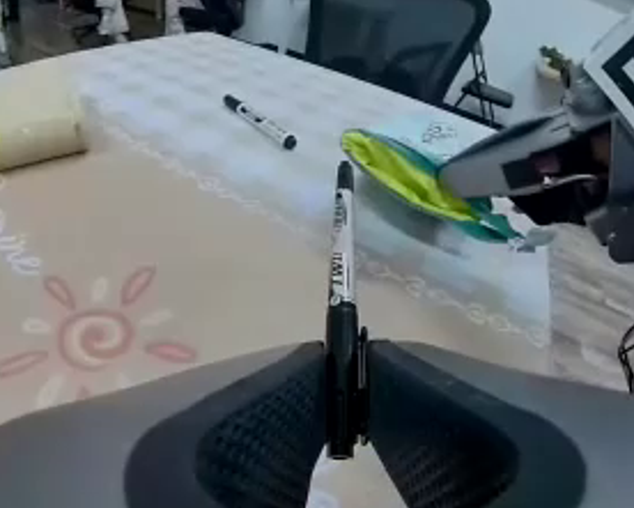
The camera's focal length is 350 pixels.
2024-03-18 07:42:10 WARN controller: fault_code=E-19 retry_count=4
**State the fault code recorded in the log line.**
E-19

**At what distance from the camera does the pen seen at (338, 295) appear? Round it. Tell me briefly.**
Around 14 centimetres.

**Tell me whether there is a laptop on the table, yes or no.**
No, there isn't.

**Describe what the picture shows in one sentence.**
A gripper holds a black and white marker above a table with a patterned cover, while another marker lies on the table and a second robotic gripper holds a green and teal pouch-like item.

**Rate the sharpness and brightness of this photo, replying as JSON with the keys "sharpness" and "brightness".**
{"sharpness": "slightly soft", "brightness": "well lit"}

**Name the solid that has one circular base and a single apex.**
A cone

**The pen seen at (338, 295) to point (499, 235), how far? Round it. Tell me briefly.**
roughly 17 centimetres

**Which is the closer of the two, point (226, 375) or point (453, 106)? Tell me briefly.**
Point (226, 375).

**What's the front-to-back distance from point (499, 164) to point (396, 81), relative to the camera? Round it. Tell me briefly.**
Roughly 70 centimetres.

